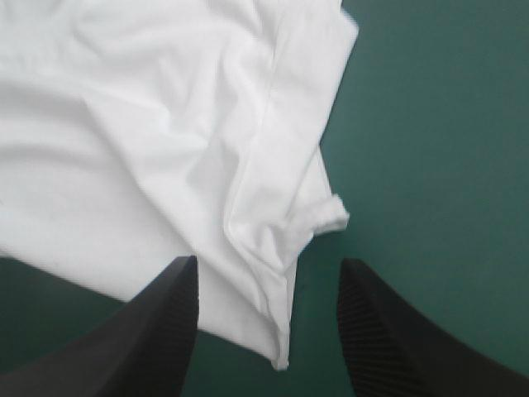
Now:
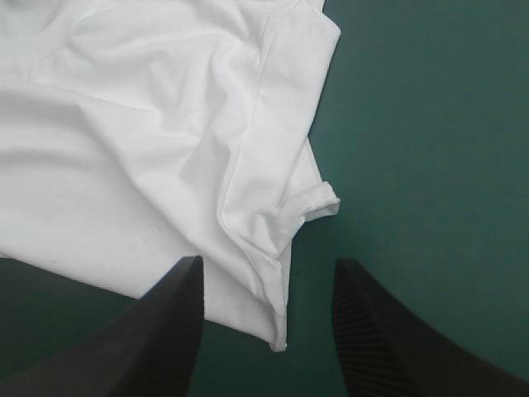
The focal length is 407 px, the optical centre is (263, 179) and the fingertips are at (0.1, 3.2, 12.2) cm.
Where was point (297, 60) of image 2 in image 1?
[312, 61]
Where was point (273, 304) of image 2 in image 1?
[276, 321]
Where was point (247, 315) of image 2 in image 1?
[250, 331]
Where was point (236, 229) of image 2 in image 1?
[243, 241]
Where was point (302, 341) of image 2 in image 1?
[305, 361]
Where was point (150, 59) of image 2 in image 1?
[158, 52]
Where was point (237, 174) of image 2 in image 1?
[245, 182]
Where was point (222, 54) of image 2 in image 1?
[234, 51]
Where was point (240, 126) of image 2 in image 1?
[249, 131]
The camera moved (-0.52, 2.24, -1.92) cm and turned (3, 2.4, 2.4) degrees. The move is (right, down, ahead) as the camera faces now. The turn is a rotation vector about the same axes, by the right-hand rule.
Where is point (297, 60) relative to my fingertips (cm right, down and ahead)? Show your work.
In image 1: (312, 61)
Lens distortion: small
Without the rotation = (312, 61) rotated by (-3, -2.4, -2.4) degrees = (290, 83)
Shift in y = 83 - 60 = 23 px
Pixels from centre = 83 - 179 = -96 px
Depth = (focal length * move down - pixels from centre * move ahead) / shift = (407 * 2.24 - (-96) * (-1.92)) / 23 = (911.68 - 184.32) / 23 = 727.36 / 23 = 31.6 cm
Right of the camera = (x - centre x) * depth / focal length = (297 - 263) * 31.6 / 407 = 2.6 cm
Down from the camera = (y - centre y) * depth / focal length = (60 - 179) * 31.6 / 407 = -9.2 cm
From the fingertips = (right, down, depth) - fingertips = (2.6, -9.2, 31.6) - (0.1, 3.2, 12.2) = (2.5, -12.4, 19.4) cm
Between the fingers? no
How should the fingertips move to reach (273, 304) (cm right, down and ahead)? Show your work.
In image 1: (276, 321)
Lens distortion: small
Without the rotation = (276, 321) rotated by (-3, -2.4, -2.4) degrees = (266, 345)
Shift in y = 345 - 304 = 41 px
Pixels from centre = 345 - 179 = 166 px
Depth = (focal length * move down - pixels from centre * move ahead) / shift = (407 * 2.24 - 166 * (-1.92)) / 41 = (911.68 - (-318.72)) / 41 = 1230.4 / 41 = 30.0 cm
Right of the camera = (x - centre x) * depth / focal length = (273 - 263) * 30.0 / 407 = 0.7 cm
Down from the camera = (y - centre y) * depth / focal length = (304 - 179) * 30.0 / 407 = 9.2 cm
From the fingertips = (right, down, depth) - fingertips = (0.7, 9.2, 30.0) - (0.1, 3.2, 12.2) = (0.6, 6.0, 17.8) cm
Between the fingers? no
